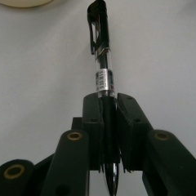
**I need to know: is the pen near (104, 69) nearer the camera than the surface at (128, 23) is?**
Yes

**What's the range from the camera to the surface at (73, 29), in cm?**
17.6cm

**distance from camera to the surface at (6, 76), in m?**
0.152m

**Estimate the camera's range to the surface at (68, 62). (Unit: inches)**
6.4in

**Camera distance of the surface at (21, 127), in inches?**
5.5in

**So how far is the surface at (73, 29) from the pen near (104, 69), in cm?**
9.9cm

